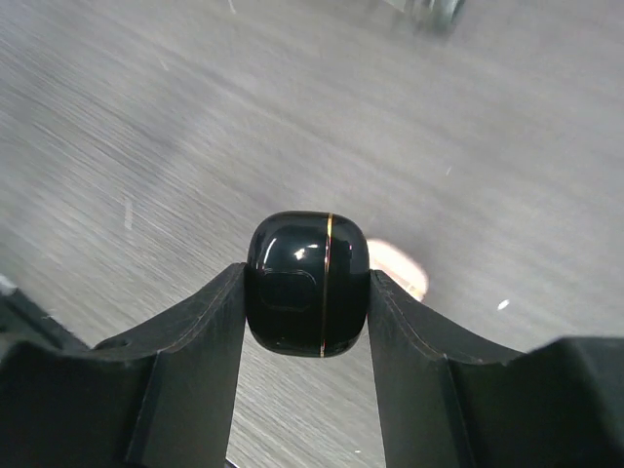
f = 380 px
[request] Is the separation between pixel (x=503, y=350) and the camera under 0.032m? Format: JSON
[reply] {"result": false}
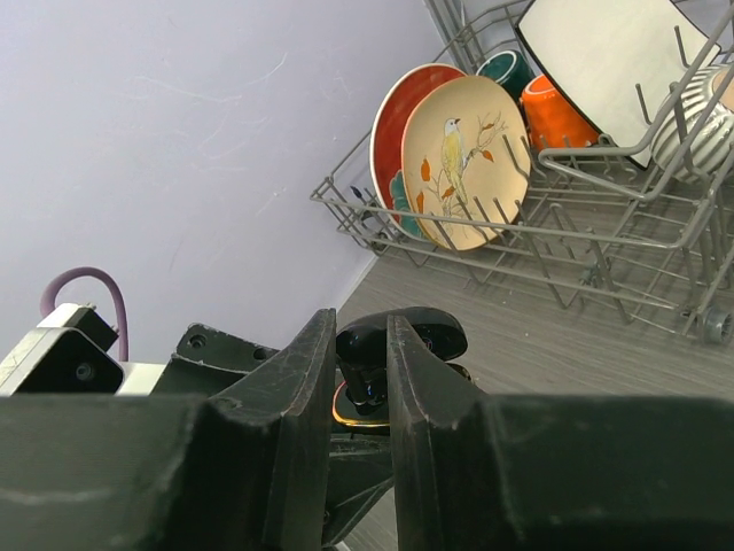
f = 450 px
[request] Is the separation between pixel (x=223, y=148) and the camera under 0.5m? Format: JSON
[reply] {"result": false}
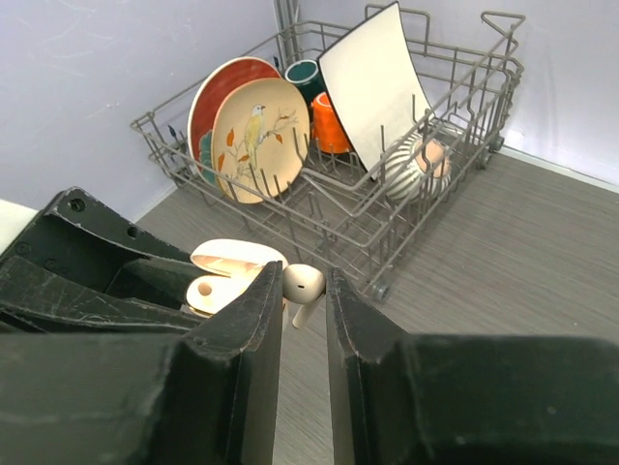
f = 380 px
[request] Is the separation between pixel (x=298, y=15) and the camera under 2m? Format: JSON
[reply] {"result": true}
